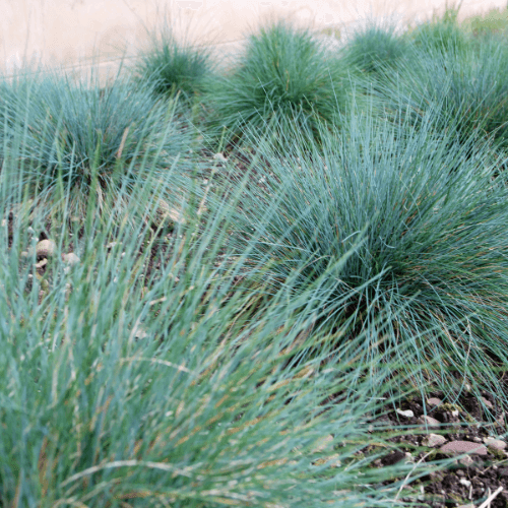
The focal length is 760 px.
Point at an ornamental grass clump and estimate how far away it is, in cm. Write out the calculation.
Position in the image: (278, 87)
Edge pixels: (211, 112), (339, 65)
Apparent span = √((339 − 211)² + (112 − 65)²) = 136 px
Physical span ≈ 28.8 cm
Depth = focal length × physical span ÷ apparent span = 760 × 28.8 ÷ 136 = 160.9 cm
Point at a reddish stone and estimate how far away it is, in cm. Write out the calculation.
Position in the image: (463, 448)
Edge pixels: (441, 447), (486, 448)
Apparent span = √((486 − 441)² + (448 − 447)²) = 45 px
Physical span ≈ 5.7 cm
Depth = focal length × physical span ÷ apparent span = 760 × 5.7 ÷ 45 = 96.3 cm
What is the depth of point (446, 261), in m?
1.04
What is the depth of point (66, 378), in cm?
76.9
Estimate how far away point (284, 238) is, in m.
1.09
